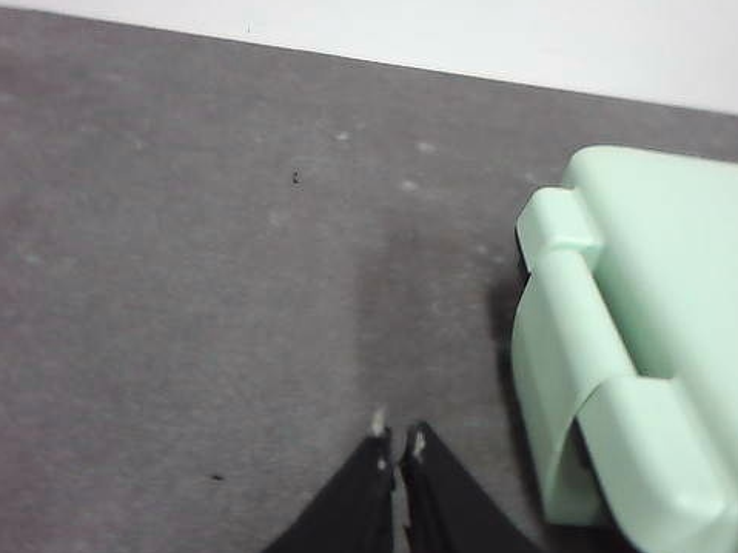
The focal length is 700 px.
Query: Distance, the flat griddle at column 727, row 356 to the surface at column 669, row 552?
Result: Somewhere around 2.5 inches.
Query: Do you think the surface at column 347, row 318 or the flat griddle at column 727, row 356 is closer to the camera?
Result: The flat griddle at column 727, row 356 is closest.
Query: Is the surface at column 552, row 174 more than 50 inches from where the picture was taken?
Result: no
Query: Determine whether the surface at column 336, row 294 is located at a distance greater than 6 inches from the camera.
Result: yes
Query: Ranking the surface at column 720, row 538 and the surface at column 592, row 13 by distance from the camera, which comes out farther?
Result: It would be the surface at column 592, row 13.
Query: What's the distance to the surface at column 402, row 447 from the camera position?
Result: The depth is 10.7 inches.
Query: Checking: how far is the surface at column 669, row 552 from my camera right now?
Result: Looks like 7.0 inches.
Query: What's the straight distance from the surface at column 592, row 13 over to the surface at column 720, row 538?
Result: I'd say 23.1 inches.
